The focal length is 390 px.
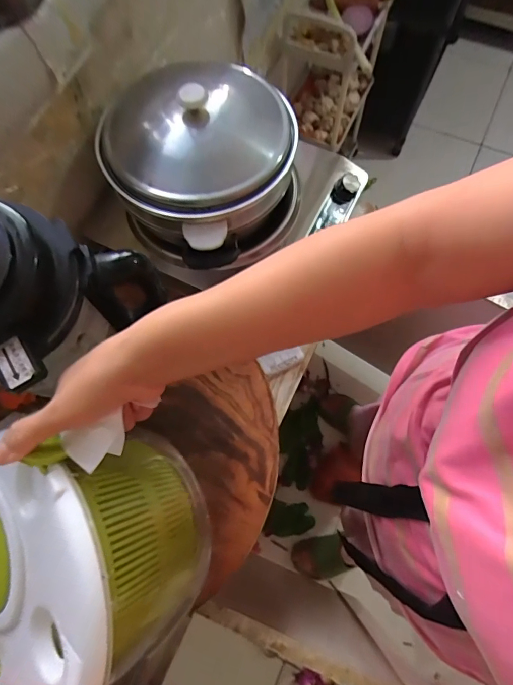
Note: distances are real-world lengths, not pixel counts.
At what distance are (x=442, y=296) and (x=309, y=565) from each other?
104.1cm

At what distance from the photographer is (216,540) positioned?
483mm

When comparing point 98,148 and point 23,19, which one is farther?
point 98,148

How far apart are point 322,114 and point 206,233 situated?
3.218 feet

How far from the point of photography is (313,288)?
0.28 m

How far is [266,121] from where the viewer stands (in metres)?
0.57

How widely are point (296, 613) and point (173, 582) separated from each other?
1.809 feet

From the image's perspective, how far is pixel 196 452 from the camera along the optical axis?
0.51 meters

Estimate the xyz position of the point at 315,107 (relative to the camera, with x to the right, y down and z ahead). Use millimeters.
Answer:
(186, -745, 1243)

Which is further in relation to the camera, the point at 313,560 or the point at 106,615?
the point at 313,560

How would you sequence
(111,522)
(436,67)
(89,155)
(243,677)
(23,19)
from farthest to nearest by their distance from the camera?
(436,67) > (243,677) > (89,155) > (23,19) > (111,522)

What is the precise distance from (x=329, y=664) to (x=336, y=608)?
38.0 centimetres

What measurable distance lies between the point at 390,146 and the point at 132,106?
4.090 feet

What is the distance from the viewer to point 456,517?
23.8 cm

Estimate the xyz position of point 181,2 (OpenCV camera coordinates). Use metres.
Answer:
(-0.129, -0.586, 0.676)

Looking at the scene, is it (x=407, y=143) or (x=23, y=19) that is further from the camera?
(x=407, y=143)

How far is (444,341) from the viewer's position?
48.2 cm

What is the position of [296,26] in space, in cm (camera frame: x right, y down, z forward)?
(10.3, -81.4, 101.3)

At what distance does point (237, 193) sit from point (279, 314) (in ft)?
0.93

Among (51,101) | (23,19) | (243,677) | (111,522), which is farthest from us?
(243,677)

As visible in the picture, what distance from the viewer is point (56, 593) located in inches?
11.05

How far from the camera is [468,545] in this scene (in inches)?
8.82

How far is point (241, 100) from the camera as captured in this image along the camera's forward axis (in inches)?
21.60
